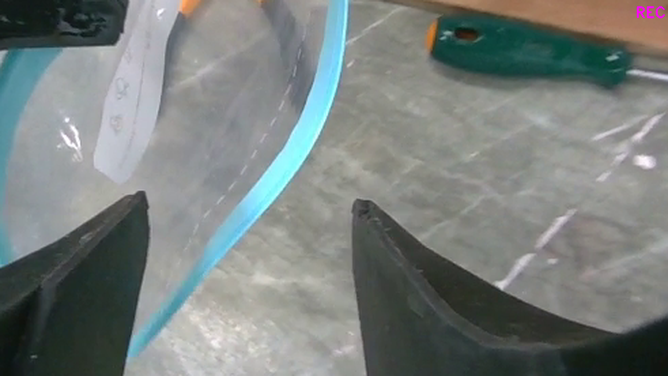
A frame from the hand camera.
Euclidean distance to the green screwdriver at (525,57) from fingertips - 177 mm
